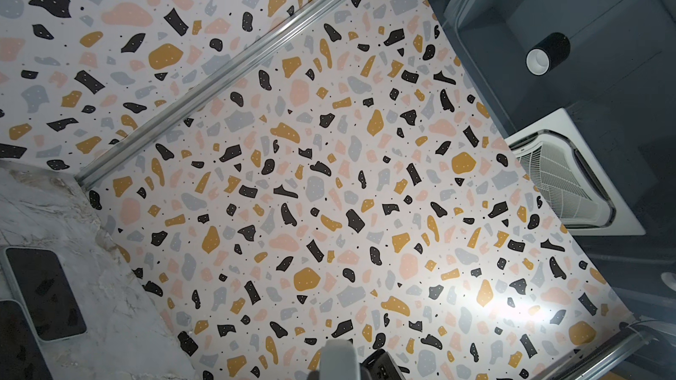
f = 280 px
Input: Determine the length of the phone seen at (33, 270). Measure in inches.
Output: About 6 inches.
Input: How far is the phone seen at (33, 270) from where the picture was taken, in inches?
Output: About 17 inches.
